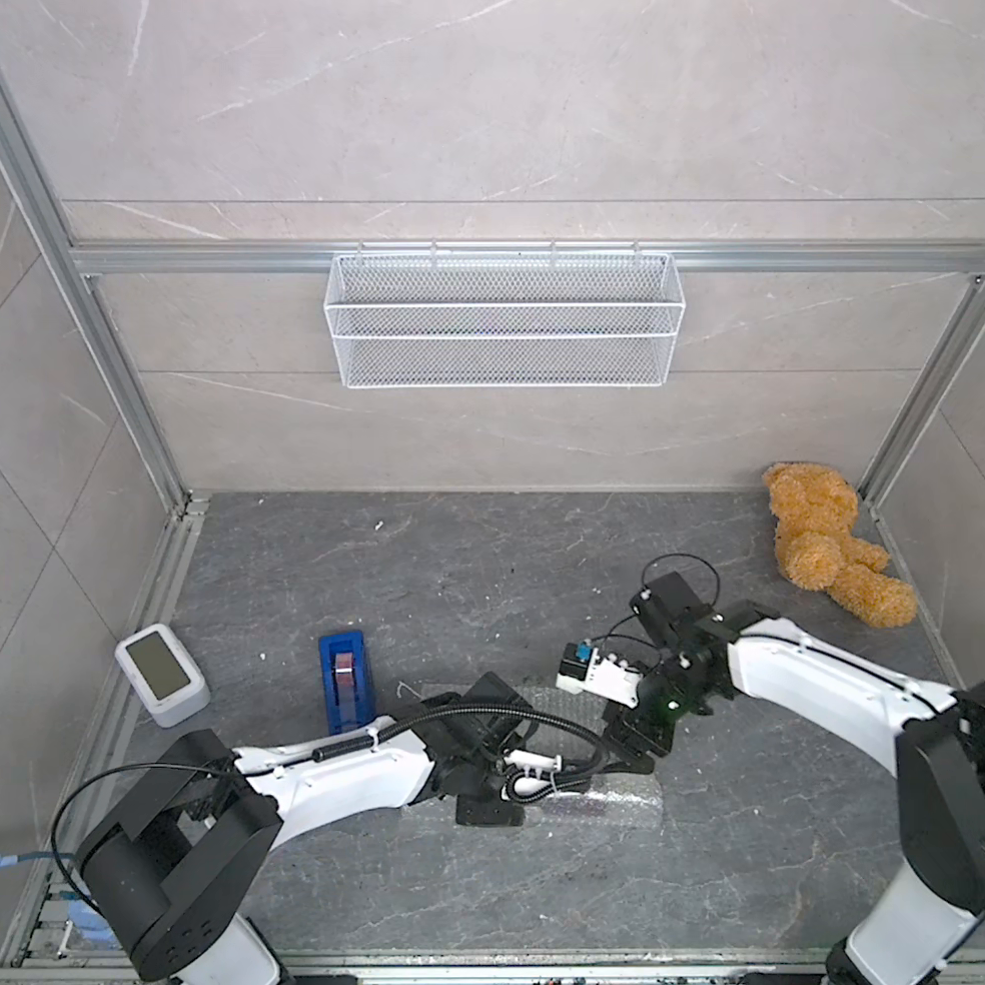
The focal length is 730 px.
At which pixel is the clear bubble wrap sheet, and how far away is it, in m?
(624, 799), 0.842 m
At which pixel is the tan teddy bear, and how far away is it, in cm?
(807, 536), 96.9 cm
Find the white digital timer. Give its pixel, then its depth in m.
(164, 676), 0.964 m
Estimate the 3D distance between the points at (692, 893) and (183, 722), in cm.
66.9
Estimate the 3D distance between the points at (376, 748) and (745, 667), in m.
0.321
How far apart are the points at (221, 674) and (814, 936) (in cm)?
80.5
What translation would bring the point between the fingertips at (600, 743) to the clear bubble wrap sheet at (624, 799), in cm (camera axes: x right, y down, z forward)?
2.3, 5.6, -3.3
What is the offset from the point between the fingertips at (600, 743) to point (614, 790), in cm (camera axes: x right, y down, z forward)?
1.2, 4.7, -2.9
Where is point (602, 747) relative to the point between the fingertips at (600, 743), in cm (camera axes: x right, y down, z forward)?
-0.9, -1.5, -7.6
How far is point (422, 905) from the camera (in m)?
0.825
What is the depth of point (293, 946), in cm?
79.8
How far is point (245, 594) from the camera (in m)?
1.108
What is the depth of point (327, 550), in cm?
116.0
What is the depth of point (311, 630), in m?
1.062
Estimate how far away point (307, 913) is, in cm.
82.1
